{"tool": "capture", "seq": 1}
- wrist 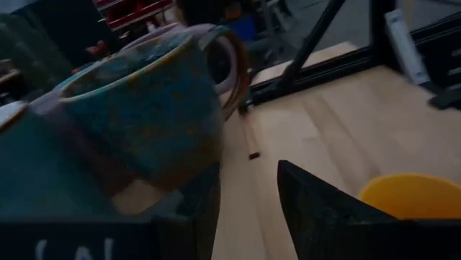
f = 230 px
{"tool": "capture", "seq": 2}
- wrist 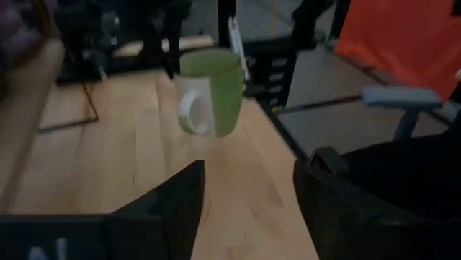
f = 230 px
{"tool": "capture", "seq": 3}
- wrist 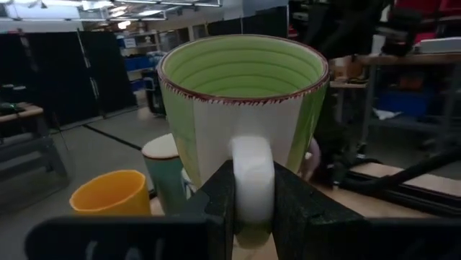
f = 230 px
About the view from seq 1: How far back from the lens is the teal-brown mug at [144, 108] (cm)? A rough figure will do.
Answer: 16 cm
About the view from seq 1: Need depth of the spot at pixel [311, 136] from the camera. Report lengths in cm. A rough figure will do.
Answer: 42 cm
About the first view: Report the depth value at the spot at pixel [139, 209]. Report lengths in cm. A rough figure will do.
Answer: 20 cm
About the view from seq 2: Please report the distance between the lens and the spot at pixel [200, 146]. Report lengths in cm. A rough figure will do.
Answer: 39 cm
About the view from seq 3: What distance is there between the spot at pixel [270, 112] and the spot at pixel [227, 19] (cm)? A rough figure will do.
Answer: 581 cm
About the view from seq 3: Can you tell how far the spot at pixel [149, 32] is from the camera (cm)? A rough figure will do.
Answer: 543 cm
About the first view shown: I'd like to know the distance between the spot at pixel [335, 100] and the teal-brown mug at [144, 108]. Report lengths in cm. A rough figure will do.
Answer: 42 cm
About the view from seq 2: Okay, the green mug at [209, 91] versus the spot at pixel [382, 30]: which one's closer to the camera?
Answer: the green mug at [209, 91]
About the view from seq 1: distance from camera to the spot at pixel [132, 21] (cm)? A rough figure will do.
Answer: 300 cm
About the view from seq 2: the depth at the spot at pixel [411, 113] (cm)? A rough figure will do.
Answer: 61 cm
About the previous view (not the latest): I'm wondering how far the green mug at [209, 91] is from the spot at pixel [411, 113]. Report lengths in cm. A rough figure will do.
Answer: 61 cm
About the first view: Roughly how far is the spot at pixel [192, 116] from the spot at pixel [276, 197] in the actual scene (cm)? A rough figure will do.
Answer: 22 cm
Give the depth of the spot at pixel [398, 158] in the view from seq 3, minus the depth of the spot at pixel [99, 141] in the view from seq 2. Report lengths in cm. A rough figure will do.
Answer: 199 cm
